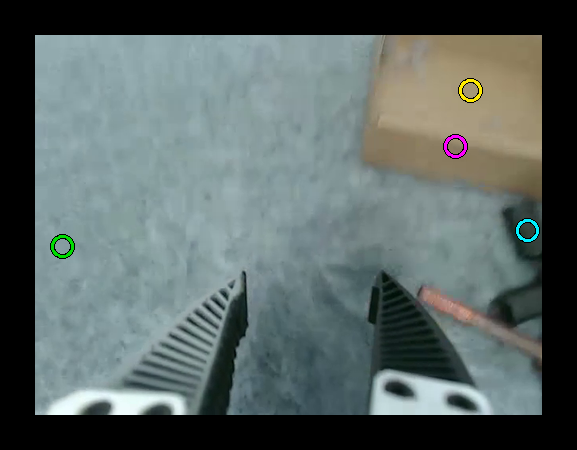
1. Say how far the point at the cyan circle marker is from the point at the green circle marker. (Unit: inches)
The distance of the point at the cyan circle marker from the point at the green circle marker is about 9.8 inches.
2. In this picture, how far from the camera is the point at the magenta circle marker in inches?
Measured from the camera, the point at the magenta circle marker is 8.0 inches away.
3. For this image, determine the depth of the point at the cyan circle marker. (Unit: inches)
The photo places the point at the cyan circle marker at a depth of 7.8 inches.
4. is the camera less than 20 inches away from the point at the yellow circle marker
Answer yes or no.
yes
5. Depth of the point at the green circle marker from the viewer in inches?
Seen from the camera, the point at the green circle marker lies at a depth of 7.3 inches.
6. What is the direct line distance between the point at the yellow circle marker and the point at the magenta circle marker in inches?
As the crow flies, the point at the yellow circle marker to the point at the magenta circle marker is 3.1 inches.
